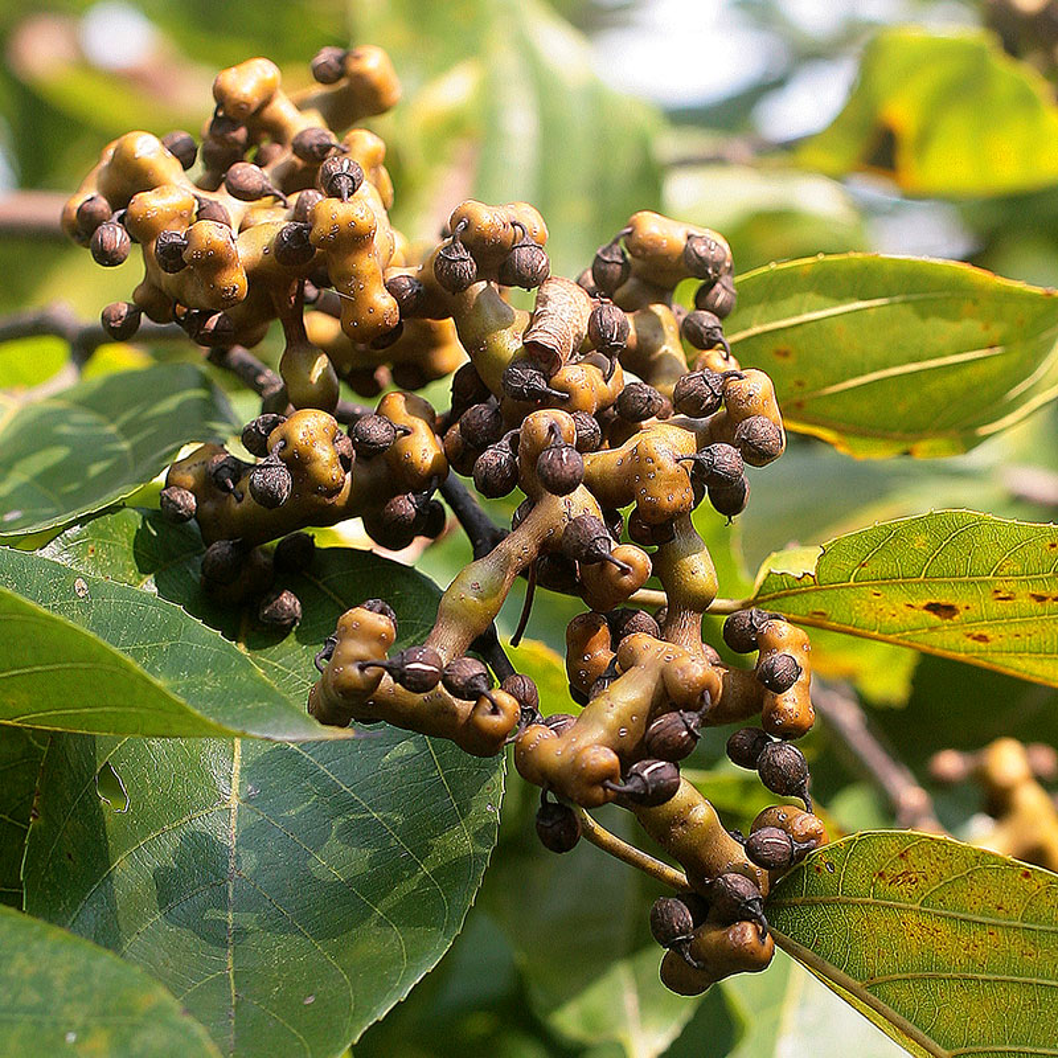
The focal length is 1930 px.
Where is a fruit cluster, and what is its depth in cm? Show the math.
Pixel: (507, 425)
Edges: (216, 81), (791, 861)
Size in pixels = √((791 − 216)² + (861 − 81)²) = 969 px
Real size ≈ 14.2 cm
Distance = focal length × real size ÷ size in pixels = 1930 × 14.2 ÷ 969 = 28.3 cm
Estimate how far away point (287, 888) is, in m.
0.272
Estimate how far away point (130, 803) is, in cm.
27.5
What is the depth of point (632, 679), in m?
0.255
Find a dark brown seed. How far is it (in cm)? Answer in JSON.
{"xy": [648, 783], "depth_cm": 24.9}
